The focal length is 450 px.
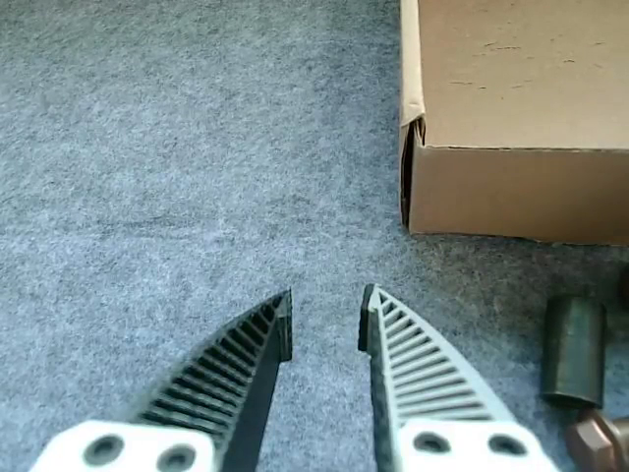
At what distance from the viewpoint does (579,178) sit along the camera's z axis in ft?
0.424

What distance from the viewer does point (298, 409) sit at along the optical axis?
0.151 meters

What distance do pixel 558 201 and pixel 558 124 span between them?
0.055 m

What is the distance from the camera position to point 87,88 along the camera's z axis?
0.766 ft

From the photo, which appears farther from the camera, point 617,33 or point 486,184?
point 617,33

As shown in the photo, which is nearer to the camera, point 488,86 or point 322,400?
point 322,400

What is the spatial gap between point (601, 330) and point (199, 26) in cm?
23.5

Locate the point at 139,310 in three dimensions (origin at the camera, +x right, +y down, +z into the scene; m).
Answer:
(-0.066, 0.031, 0.174)

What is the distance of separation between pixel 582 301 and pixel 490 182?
53mm

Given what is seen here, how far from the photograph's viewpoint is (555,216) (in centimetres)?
14.9

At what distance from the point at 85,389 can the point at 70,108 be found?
0.143m

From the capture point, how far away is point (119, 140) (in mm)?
215

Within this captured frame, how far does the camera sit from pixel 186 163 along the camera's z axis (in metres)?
0.204

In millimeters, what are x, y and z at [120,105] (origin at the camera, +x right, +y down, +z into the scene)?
(-94, -63, 225)

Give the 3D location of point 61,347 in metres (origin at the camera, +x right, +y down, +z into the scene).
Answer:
(-0.094, 0.044, 0.171)

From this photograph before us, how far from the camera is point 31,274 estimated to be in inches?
7.35

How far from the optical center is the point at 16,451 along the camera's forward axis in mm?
156

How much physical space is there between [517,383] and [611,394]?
0.094 ft

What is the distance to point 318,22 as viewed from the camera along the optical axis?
0.239 meters

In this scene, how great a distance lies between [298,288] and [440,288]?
53 mm

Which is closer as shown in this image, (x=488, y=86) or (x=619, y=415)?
(x=619, y=415)
